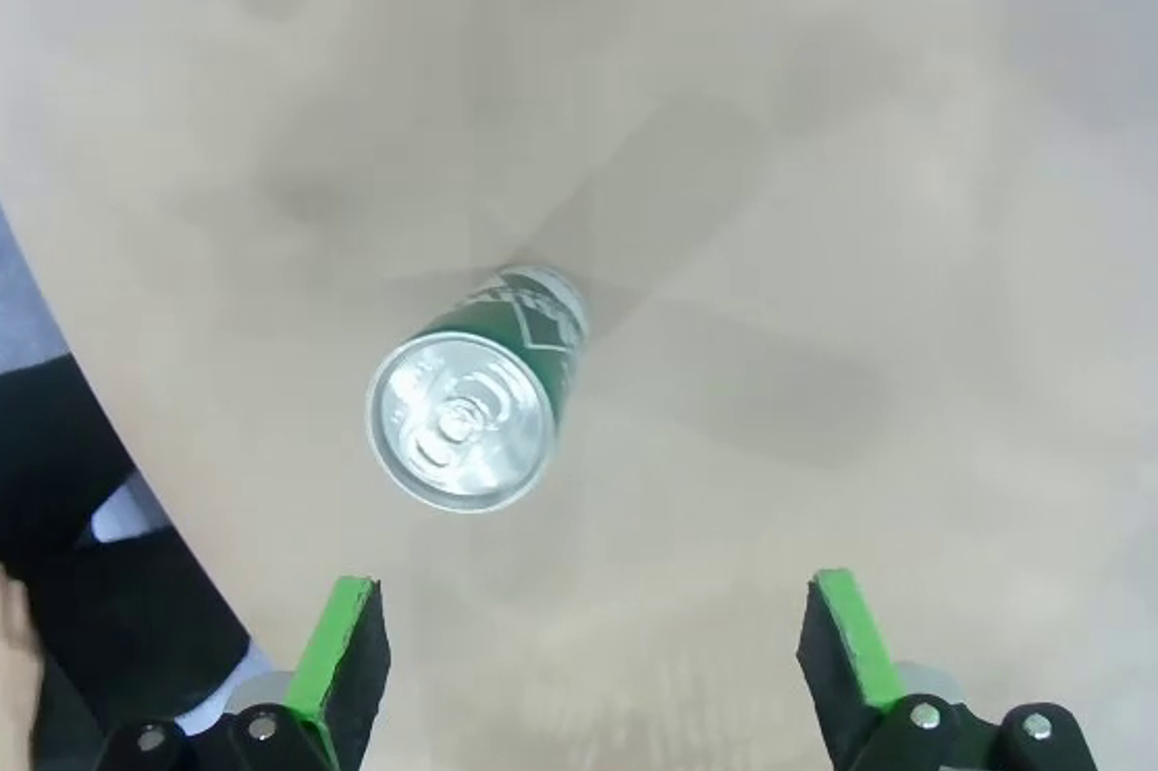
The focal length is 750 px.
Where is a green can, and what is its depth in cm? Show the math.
Pixel: (468, 400)
Edges: (437, 320), (544, 463)
Apparent size = √((544 − 437)² + (463 − 320)²) = 179 px
True size ≈ 4.8 cm
Depth = focal length × true size ÷ apparent size = 750 × 4.8 ÷ 179 = 20.1 cm
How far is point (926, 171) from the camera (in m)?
0.281
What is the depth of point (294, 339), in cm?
34.2
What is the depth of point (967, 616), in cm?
33.5
